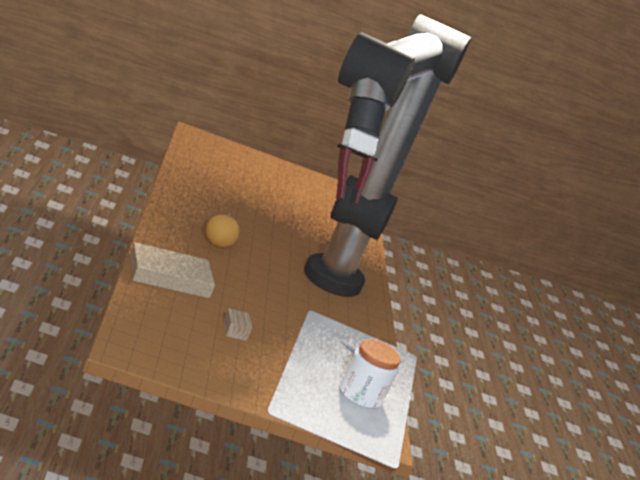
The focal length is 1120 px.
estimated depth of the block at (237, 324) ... 2.15 m
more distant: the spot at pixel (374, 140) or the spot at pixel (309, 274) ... the spot at pixel (309, 274)
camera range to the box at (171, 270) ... 2.24 m
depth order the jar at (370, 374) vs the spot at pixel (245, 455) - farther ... the spot at pixel (245, 455)
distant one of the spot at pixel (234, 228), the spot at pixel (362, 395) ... the spot at pixel (234, 228)
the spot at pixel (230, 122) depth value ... 4.68 m
